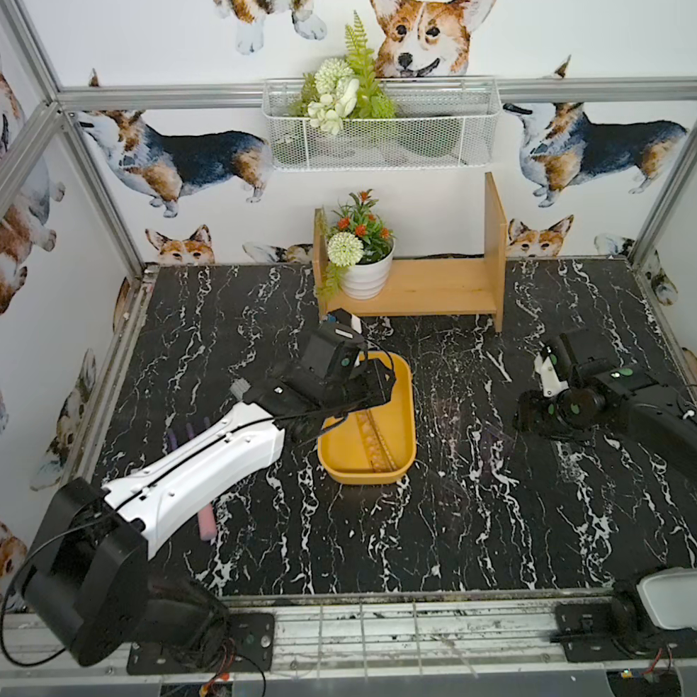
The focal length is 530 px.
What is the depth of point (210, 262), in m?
1.270
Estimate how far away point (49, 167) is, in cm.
93.2
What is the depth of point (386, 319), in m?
1.140
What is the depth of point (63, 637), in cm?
42.4
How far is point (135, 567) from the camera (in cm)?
42.3
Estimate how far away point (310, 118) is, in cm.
84.4
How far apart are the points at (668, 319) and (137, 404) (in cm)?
114.0
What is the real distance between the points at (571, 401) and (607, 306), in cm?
52.8
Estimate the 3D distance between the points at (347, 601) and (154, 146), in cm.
88.7
